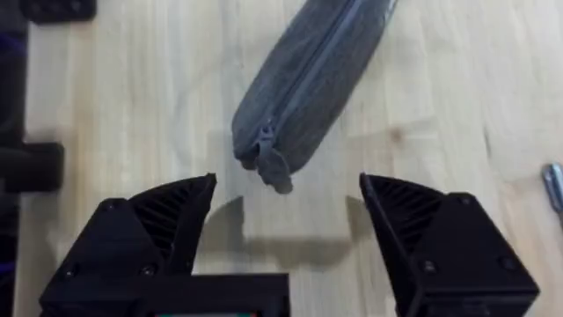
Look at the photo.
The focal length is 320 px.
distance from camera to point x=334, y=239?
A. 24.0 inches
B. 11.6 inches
B
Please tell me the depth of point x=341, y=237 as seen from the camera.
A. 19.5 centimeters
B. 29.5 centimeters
B
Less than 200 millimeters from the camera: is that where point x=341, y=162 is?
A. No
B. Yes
A
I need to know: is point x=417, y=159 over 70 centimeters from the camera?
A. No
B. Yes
A
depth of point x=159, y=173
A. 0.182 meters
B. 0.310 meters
B
